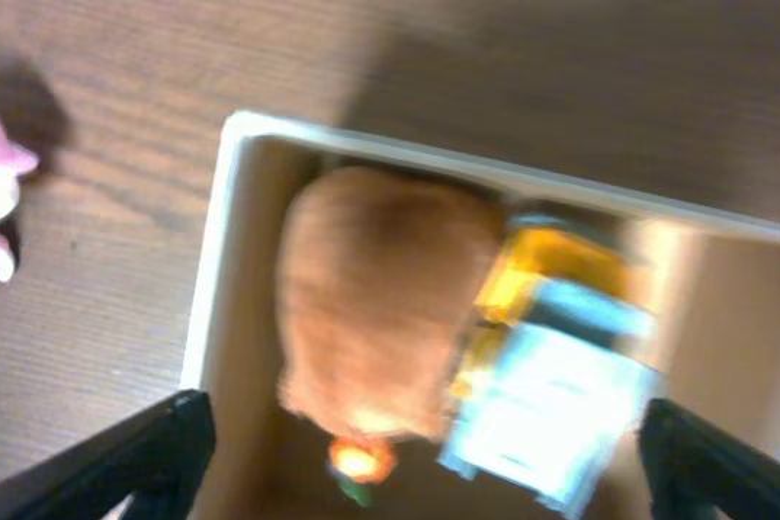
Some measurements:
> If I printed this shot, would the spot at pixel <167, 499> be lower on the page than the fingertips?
yes
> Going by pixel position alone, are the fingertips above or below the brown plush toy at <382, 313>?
below
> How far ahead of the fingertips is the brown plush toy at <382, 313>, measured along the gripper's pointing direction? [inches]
2.6
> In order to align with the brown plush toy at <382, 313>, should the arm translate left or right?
left
